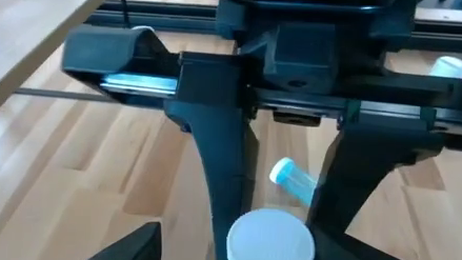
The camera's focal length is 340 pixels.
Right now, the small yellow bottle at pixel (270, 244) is 1 cm from the gripper tips.
